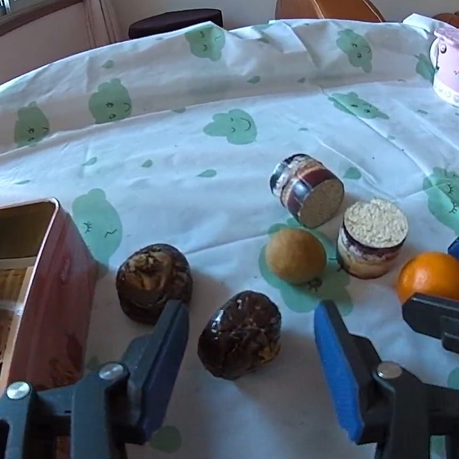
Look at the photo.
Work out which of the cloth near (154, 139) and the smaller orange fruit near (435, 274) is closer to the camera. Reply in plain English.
Closer: the smaller orange fruit
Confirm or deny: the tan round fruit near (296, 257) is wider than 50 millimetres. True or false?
False
